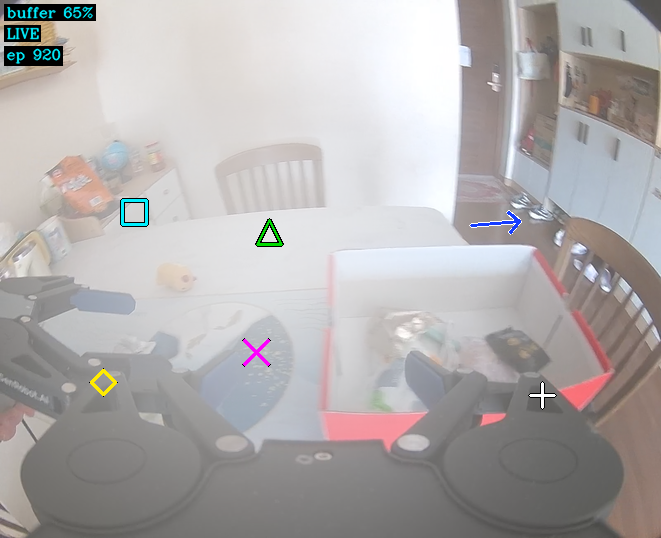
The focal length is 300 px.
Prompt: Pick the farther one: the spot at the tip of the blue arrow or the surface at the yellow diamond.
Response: spot at the tip of the blue arrow

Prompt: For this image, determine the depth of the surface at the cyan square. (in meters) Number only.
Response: 0.960

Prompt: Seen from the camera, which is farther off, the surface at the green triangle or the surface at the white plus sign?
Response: surface at the green triangle

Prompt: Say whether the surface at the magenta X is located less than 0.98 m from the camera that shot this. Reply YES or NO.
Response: YES

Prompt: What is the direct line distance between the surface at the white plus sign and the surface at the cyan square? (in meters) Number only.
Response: 1.206

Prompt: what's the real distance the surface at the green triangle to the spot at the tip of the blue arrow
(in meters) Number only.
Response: 2.276

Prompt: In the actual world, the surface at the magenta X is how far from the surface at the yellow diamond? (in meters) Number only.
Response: 0.335

